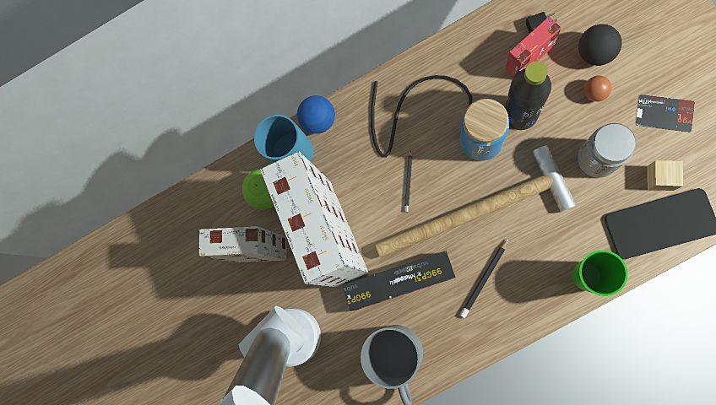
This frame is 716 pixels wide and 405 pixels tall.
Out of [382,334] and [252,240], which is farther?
[382,334]

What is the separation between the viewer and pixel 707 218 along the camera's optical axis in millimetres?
919

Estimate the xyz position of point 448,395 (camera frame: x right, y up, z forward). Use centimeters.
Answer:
(27.9, -59.3, 179.4)

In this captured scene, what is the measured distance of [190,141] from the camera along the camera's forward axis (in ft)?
4.932

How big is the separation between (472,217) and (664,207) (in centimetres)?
30.2

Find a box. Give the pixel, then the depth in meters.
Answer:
(313, 222), 0.802 meters

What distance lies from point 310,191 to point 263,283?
0.284m

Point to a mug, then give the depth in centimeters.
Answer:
[281,138], 105.8 centimeters

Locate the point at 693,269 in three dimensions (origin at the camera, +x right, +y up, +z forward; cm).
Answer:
(100.2, -20.0, 174.2)

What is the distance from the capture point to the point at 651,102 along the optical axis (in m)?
0.969

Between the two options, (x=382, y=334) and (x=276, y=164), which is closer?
(x=276, y=164)

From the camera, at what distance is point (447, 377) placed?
0.950 meters

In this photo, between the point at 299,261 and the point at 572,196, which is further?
the point at 572,196

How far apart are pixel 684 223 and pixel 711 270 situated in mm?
986

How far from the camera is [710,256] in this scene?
5.712ft

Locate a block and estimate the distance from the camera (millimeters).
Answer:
(665, 175), 909 millimeters

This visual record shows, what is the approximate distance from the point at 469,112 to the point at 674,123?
35.5 centimetres

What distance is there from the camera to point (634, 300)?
1.754 metres

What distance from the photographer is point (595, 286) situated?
92.9cm

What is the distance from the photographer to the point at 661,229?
0.927 m
